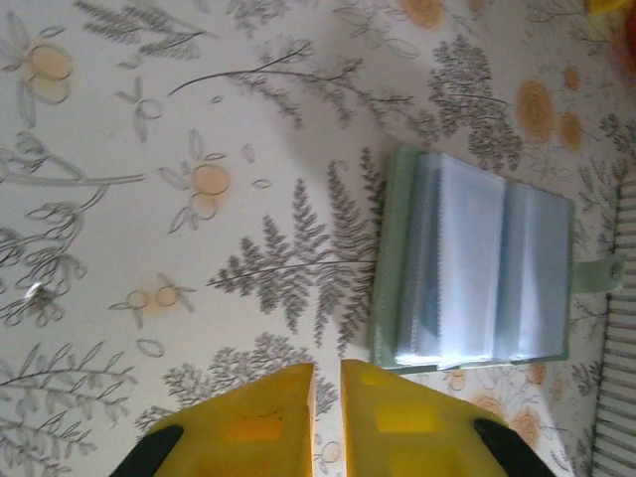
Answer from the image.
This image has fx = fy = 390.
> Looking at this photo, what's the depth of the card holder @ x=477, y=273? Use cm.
Its depth is about 19.2 cm.
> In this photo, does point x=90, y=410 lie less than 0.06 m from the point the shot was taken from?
no
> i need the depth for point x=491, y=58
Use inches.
Approximately 8.7 in.
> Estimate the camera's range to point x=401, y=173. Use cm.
Roughly 17.7 cm.
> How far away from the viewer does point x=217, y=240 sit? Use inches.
Maybe 5.5 in.
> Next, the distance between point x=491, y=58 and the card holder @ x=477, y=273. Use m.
0.127 m
